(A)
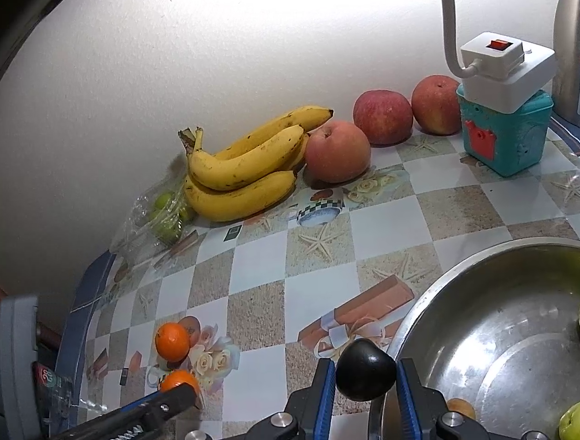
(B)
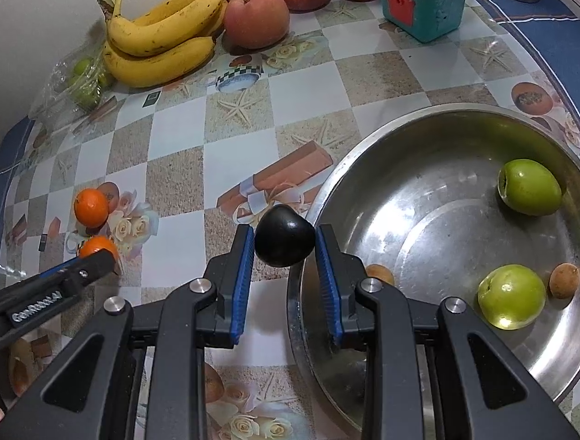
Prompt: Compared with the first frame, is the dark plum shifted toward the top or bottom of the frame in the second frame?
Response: top

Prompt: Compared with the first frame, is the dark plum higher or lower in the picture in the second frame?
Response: higher

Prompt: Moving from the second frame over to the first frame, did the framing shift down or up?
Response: up

